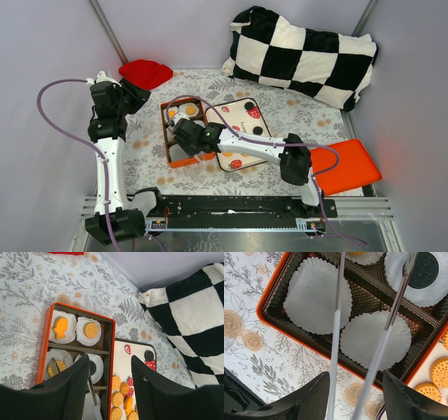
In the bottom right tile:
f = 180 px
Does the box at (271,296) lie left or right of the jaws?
Left.
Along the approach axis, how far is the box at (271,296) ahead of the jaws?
10.1 centimeters.
